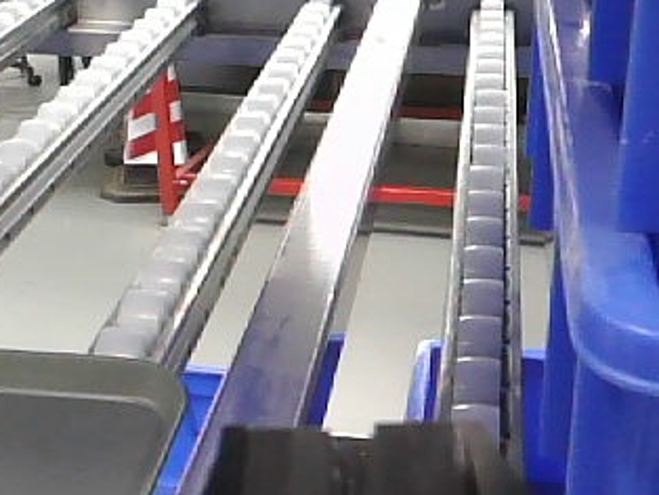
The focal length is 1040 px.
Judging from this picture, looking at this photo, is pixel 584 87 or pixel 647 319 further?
pixel 584 87

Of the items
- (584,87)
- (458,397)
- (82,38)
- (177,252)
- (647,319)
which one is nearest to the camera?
(647,319)

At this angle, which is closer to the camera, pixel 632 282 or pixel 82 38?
pixel 632 282

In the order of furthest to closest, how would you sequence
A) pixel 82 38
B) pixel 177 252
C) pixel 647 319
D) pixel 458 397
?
pixel 82 38 → pixel 177 252 → pixel 458 397 → pixel 647 319

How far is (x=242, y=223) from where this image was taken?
0.682m

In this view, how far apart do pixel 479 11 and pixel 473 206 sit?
490 mm

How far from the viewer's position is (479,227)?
2.082 feet

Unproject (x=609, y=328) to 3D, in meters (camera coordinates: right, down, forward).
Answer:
(0.058, 0.017, 0.215)

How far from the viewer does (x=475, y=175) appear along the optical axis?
70.1cm

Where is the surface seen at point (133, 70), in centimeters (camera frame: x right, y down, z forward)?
(-17.7, -16.0, 93.5)

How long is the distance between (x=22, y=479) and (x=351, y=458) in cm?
31.2

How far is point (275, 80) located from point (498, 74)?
0.200 m

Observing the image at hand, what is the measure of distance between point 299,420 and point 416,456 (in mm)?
328

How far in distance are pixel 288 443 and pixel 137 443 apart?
1.032 ft

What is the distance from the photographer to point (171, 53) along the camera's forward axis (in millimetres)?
1051

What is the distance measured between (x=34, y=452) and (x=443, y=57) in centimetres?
79.2

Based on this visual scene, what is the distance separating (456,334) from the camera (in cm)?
53.3

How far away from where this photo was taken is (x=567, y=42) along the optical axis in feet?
1.234

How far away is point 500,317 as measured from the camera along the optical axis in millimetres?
546

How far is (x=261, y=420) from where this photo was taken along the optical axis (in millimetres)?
425

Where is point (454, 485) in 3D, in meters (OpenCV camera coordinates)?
(0.012, 0.023, 0.101)

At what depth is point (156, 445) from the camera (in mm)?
407
